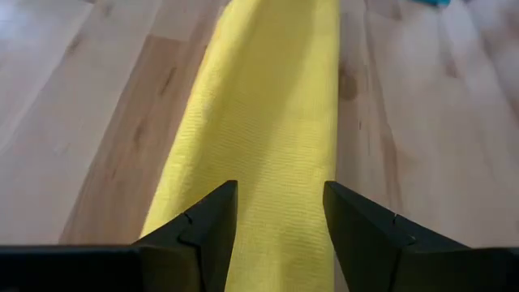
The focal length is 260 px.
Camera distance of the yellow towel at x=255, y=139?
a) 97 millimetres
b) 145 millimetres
b)
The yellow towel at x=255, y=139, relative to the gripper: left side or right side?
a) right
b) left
b)
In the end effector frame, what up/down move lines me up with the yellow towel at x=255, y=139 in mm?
Up: 11 millimetres.
